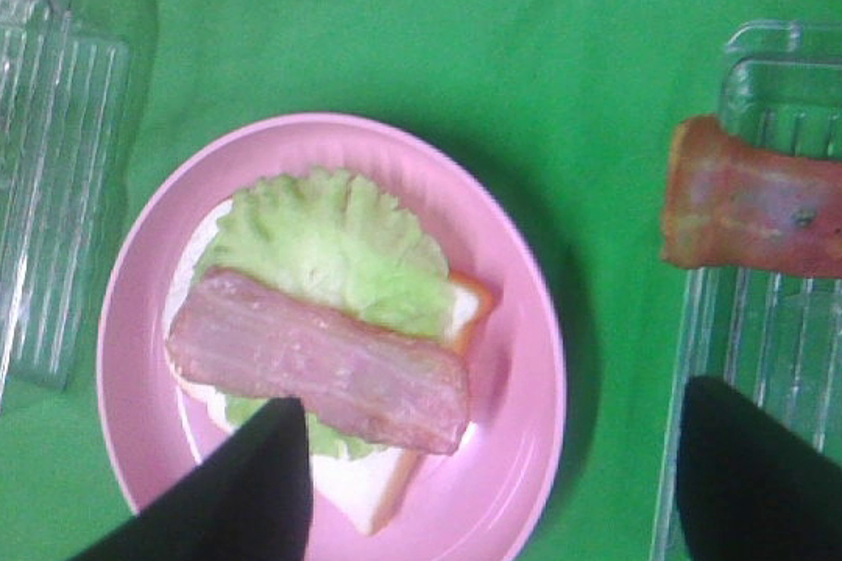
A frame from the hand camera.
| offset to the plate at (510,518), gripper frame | right by 15 mm, then down by 135 mm, then forward by 141 mm |
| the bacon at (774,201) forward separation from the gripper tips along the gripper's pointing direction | 167 mm |
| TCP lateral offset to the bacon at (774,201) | right by 111 mm |
